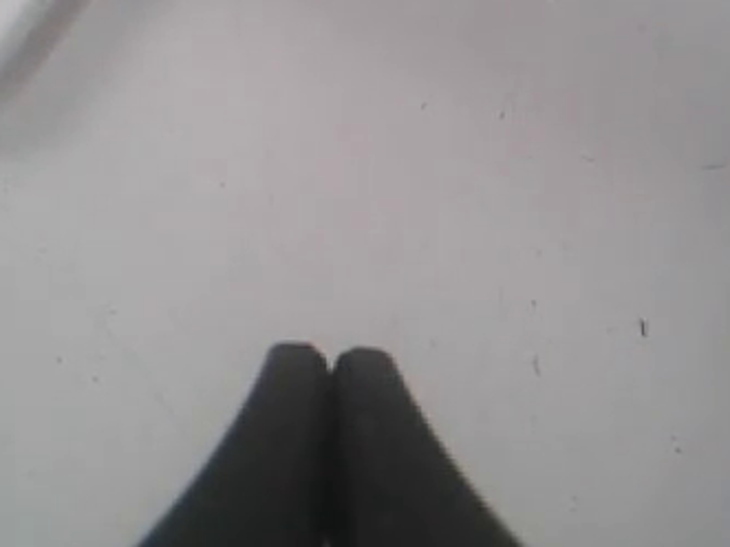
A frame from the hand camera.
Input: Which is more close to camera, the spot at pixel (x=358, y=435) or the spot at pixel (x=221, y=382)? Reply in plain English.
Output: That would be the spot at pixel (x=358, y=435).
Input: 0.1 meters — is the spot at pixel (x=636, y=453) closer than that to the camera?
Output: no
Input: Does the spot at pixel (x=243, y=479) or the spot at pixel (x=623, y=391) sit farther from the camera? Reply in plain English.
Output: The spot at pixel (x=623, y=391) is the farther one.
